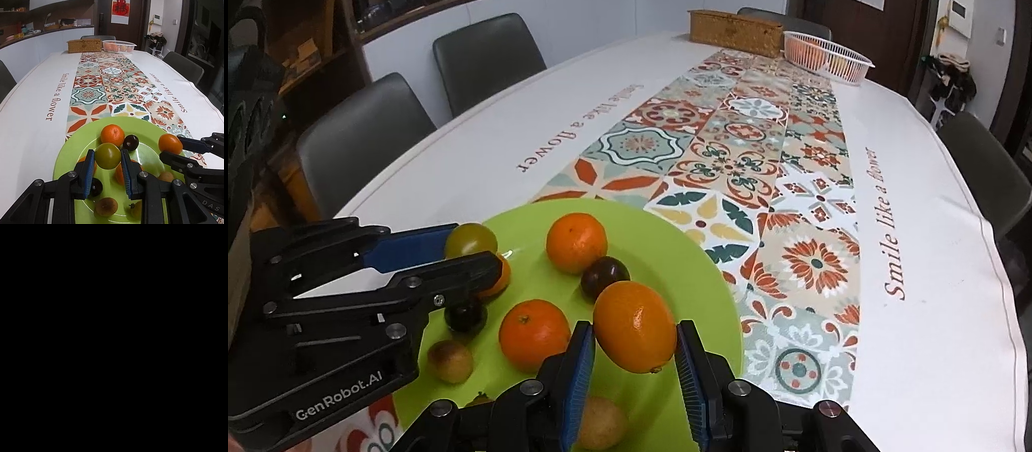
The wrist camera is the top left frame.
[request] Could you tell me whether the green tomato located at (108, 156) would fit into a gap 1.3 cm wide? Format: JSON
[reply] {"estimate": false}
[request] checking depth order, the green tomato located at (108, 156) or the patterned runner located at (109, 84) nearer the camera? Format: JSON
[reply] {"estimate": "green tomato"}
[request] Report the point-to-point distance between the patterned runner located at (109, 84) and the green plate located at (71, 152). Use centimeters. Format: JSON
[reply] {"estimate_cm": 26.2}
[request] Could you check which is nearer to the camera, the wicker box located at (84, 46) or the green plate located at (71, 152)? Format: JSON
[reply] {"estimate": "green plate"}
